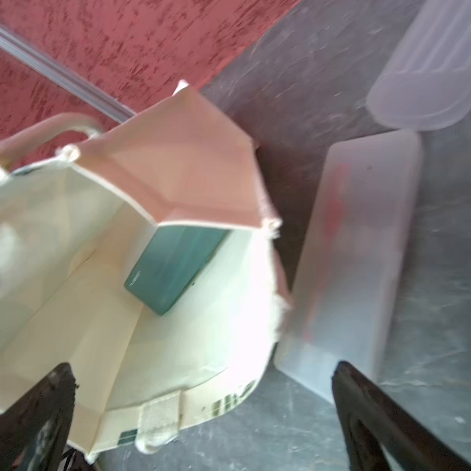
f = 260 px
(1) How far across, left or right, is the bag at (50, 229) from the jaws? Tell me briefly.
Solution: Estimate: 5.9in left.
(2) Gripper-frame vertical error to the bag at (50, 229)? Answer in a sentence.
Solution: You'd move 1.1in down.
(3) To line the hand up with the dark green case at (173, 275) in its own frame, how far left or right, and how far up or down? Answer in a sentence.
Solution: Move the gripper 1.4in left and 4.5in down.
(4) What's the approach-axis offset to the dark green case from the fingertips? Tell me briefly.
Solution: Looks like 8.7in.
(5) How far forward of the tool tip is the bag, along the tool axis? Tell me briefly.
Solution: Estimated 6.7in.
